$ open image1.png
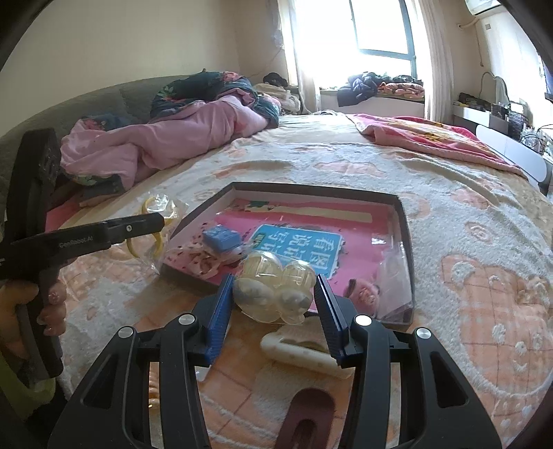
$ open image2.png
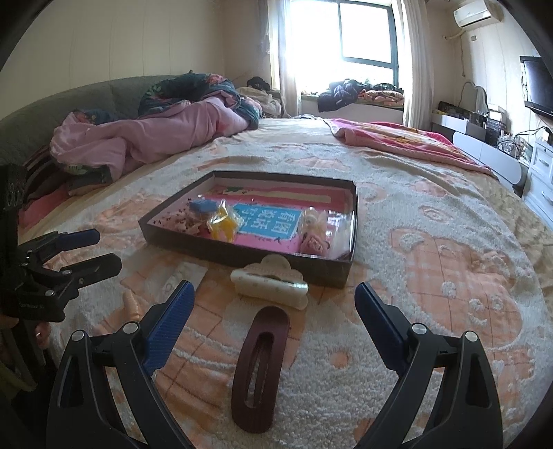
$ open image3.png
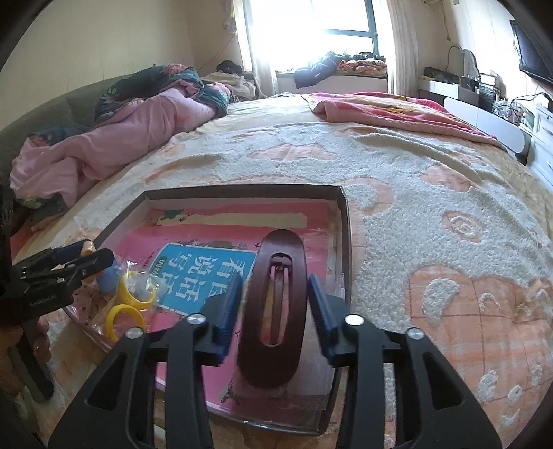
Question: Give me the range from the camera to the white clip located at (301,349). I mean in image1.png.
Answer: About 13.9cm.

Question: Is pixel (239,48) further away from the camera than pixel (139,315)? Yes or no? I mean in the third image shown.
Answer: Yes.

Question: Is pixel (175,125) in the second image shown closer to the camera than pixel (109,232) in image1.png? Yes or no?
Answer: No.

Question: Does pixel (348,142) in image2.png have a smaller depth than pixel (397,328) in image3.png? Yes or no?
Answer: No.

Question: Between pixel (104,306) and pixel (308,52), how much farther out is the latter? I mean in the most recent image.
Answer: About 198.7cm.

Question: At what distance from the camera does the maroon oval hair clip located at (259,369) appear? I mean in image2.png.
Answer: About 13.4cm.

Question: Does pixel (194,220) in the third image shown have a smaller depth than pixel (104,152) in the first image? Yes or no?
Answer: Yes.

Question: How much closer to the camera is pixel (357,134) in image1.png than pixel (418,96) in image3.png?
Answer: 104.6cm.

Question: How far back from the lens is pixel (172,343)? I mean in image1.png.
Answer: About 6.0cm.

